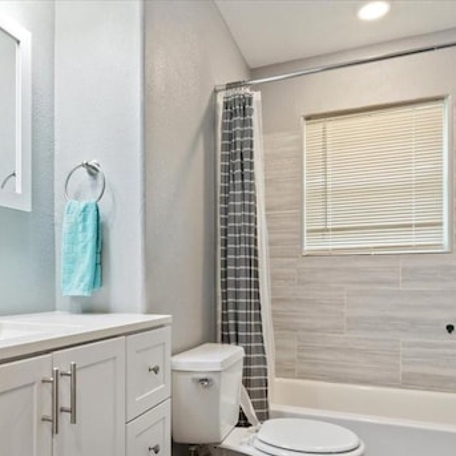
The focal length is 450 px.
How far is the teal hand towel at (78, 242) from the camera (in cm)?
172.4
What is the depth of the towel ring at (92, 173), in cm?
178.5
